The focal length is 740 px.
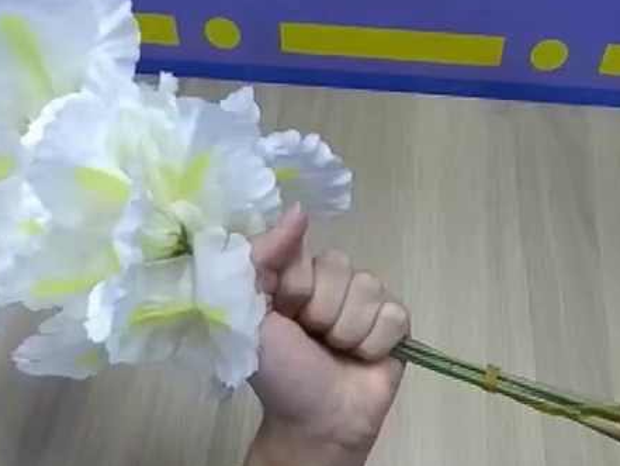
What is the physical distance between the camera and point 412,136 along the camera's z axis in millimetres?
753

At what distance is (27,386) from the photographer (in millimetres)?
594

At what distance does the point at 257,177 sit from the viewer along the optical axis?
34.0 centimetres

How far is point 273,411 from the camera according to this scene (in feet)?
1.12

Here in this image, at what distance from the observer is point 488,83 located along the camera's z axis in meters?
0.76

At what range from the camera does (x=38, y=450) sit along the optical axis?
55.8cm

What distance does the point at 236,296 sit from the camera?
1.025 feet
